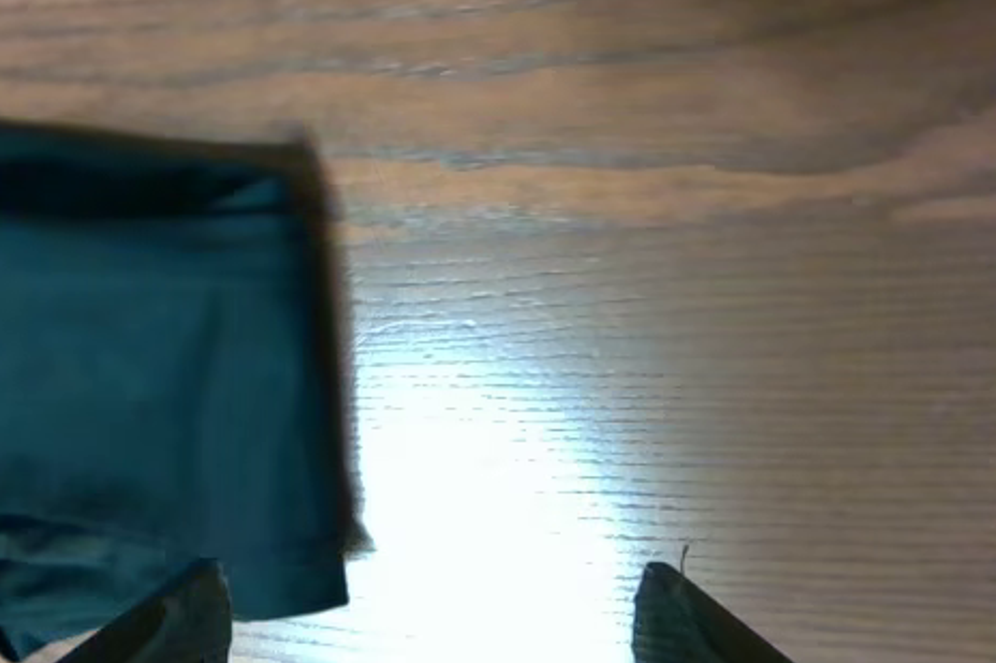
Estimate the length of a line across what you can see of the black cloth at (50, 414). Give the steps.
Physical span ~ 19.7 cm
Opposite edges: (50, 134), (50, 638)
Span in pixels = 638 - 134 = 504 px
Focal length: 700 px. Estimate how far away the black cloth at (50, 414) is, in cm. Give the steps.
Depth = focal length * physical span / span in pixels = 700 * 19.7 / 504 = 27.4 cm
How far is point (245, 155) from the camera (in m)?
0.22
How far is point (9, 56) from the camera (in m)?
0.23
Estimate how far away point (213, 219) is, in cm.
22.5
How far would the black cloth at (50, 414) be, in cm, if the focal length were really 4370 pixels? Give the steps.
Depth = focal length * physical span / span in pixels = 4370 * 19.7 / 504 = 170.8 cm
